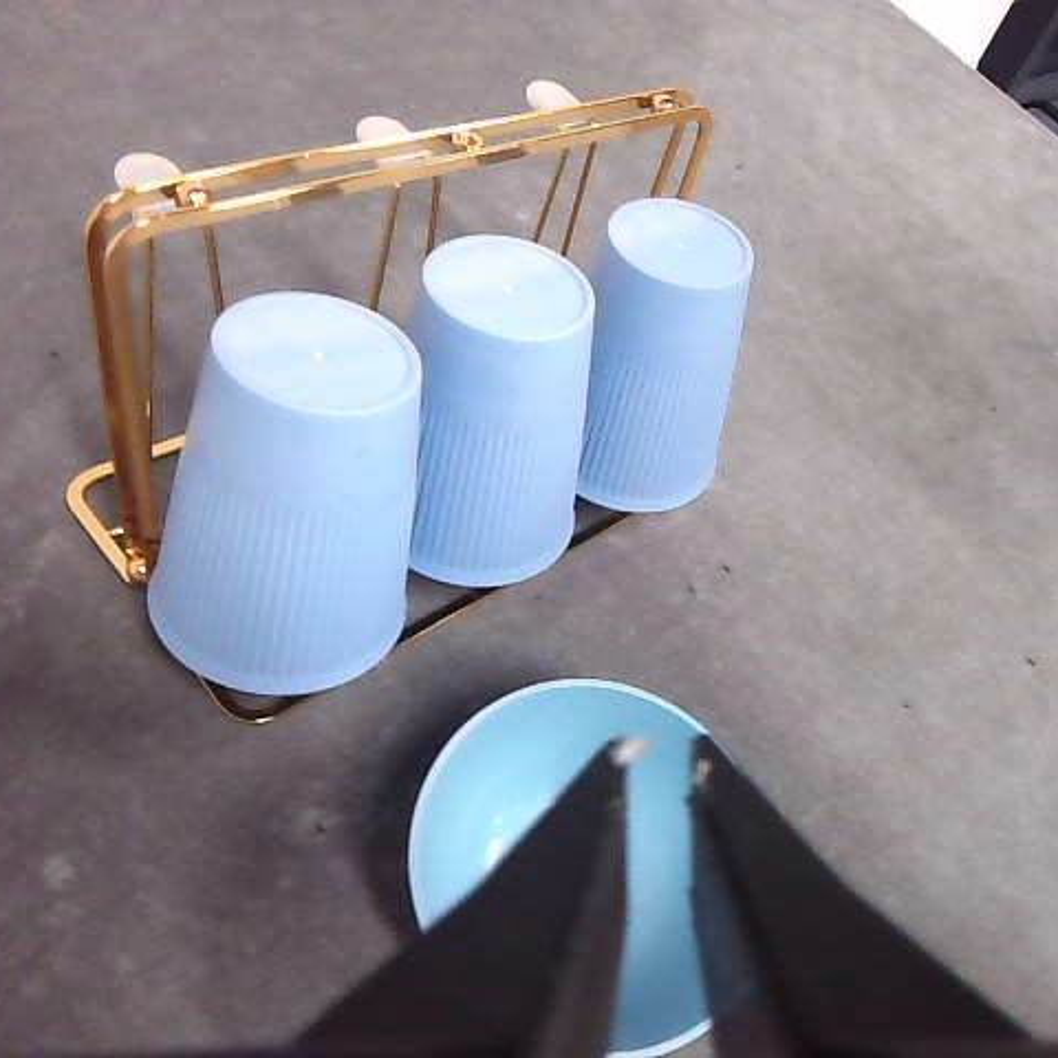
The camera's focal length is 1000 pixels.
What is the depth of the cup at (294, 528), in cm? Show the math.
Physical span ≈ 12.7 cm
Endpoints: (257, 691), (346, 302)
Span in pixels = √((346 - 257)² + (691 - 302)²) = 399 px
Depth = focal length · physical span / span in pixels = 1000 · 12.7 / 399 = 31.8 cm
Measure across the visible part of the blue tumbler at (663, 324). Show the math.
Physical span ≈ 12.6 cm
Endpoints: (635, 510), (682, 200)
Span in pixels = √((682 - 635)² + (510 - 200)²) = 314 px
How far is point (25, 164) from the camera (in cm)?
49.0
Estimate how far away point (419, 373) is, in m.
0.293
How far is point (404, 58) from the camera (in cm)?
65.2
